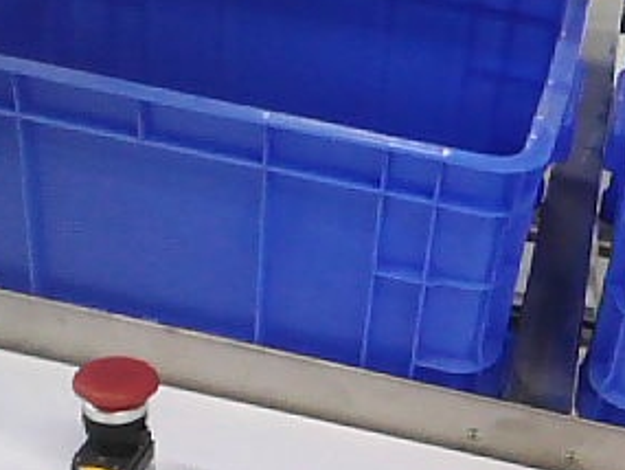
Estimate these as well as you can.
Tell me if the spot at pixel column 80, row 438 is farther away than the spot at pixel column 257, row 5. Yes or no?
no
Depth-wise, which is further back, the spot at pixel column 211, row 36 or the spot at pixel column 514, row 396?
the spot at pixel column 211, row 36
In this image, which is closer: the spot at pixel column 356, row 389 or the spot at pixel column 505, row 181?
the spot at pixel column 505, row 181
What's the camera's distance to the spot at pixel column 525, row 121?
approx. 82.5 centimetres
